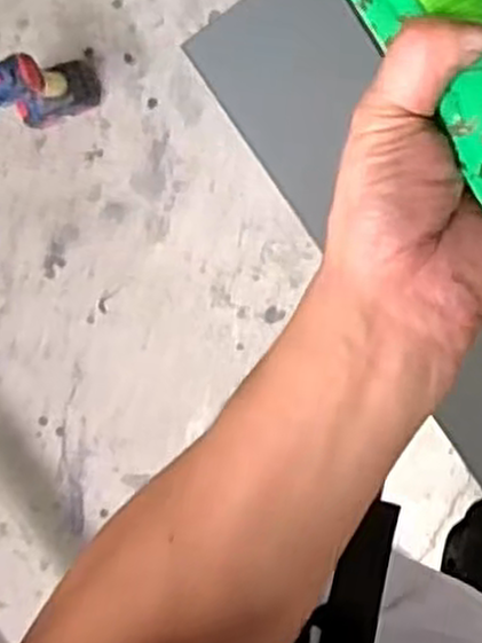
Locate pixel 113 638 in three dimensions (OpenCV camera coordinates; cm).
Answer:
(-4.9, 12.3, 35.5)

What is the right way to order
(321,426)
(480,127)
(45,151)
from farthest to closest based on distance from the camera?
1. (45,151)
2. (321,426)
3. (480,127)

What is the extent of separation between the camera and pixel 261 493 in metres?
0.349

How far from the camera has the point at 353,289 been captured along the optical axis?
331 millimetres

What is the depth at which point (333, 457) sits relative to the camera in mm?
341

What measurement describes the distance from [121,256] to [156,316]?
0.118 metres

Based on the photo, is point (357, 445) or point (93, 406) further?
point (93, 406)

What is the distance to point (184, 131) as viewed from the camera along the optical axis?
1422mm

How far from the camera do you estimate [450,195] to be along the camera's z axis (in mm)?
313

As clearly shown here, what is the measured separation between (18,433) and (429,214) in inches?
54.33

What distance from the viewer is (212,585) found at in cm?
35.6

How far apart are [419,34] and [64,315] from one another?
126.8cm

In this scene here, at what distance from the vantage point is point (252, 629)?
14.42 inches

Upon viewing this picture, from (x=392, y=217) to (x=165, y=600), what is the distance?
174mm

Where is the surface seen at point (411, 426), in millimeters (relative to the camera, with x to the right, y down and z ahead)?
(67, 41, 342)

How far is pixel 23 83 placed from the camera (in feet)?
4.113

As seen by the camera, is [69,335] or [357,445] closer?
[357,445]

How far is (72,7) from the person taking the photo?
4.643 feet

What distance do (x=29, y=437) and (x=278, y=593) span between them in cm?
128.4

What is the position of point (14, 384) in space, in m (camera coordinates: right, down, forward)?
(-0.385, 0.106, 1.559)

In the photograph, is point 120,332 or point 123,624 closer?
point 123,624

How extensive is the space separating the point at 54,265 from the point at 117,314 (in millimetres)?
133

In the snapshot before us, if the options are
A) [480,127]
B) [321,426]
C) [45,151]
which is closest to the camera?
[480,127]
